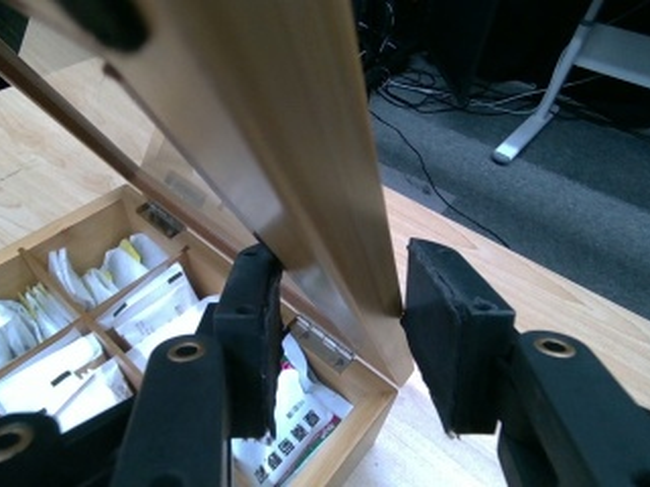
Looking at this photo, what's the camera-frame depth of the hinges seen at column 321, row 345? Along the camera's viewing axis, the hinges seen at column 321, row 345 are 233 millimeters out.
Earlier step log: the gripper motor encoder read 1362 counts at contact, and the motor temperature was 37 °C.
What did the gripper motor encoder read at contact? The gripper motor encoder read 1362 counts at contact.
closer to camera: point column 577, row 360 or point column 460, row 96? Weighing point column 577, row 360 against point column 460, row 96 for camera distance, the nearer is point column 577, row 360.
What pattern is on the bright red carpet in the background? The floor covering in the background isn't bright red; it is a plain dark grey.
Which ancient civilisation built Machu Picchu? The Inca
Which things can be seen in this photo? A wooden box with a lid and packets in its compartments, black gripper fingers, a light wood surface, cables, a grey floor and a metal leg of some furniture.
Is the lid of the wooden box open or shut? Open
